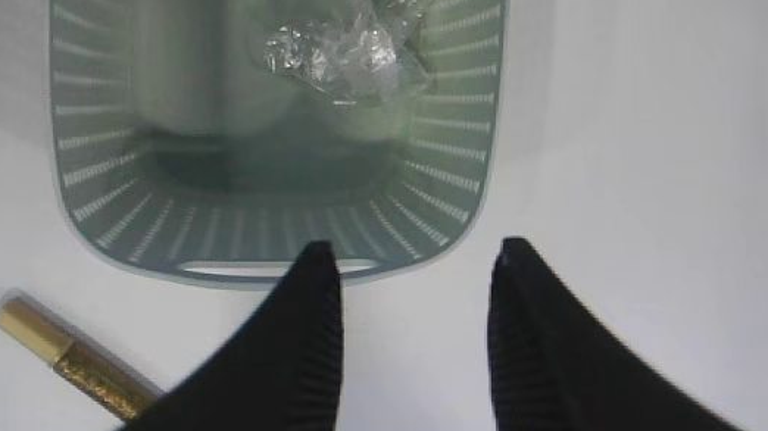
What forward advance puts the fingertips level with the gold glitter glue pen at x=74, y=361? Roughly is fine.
6 in.

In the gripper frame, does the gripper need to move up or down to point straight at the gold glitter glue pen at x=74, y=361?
Down.

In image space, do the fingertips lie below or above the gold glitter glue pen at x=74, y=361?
Above.

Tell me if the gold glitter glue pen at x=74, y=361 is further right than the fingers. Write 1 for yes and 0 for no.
0

